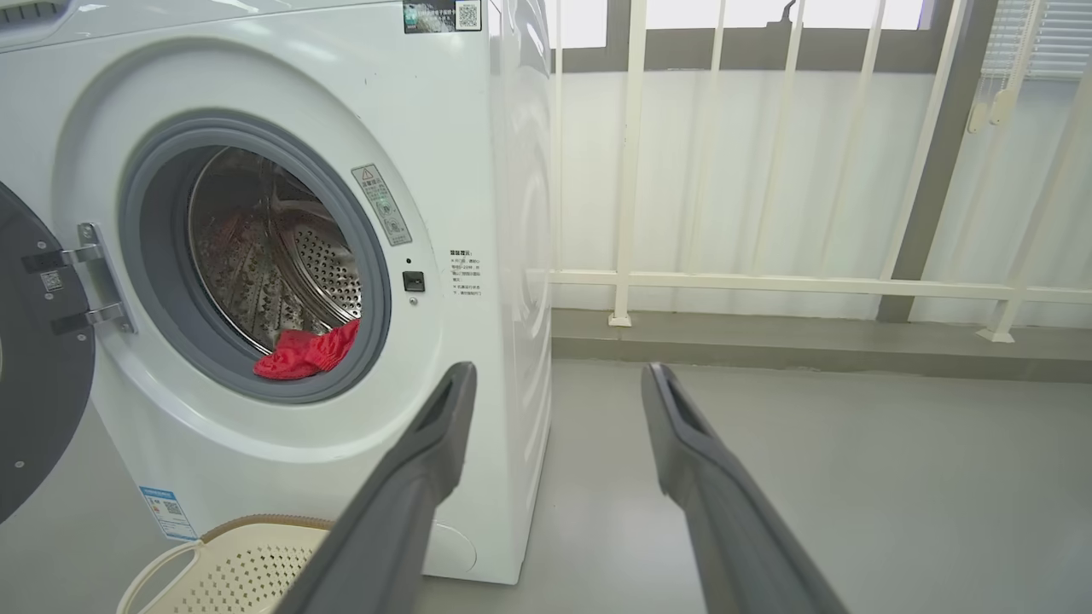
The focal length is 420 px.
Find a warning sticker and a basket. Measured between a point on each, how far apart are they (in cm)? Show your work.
Warning sticker: pixel (369, 180), depth: about 40.7 cm
Basket: pixel (252, 555), depth: about 54.6 cm
Gap across the image: about 51.1 cm
Depth gap = 54.6 - 40.7 = 13.9 cm
Straight-line distance = sqrt(gap across the image^2 + depth gap^2) = sqrt(51.1^2 + 13.9^2) = 53.0 cm
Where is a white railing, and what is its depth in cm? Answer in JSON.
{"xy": [1007, 292], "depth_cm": 111.1}
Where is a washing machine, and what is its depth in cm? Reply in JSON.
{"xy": [275, 154], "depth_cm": 40.6}
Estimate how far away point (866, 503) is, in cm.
71.0
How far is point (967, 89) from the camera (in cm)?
101.7
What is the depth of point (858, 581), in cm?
57.7
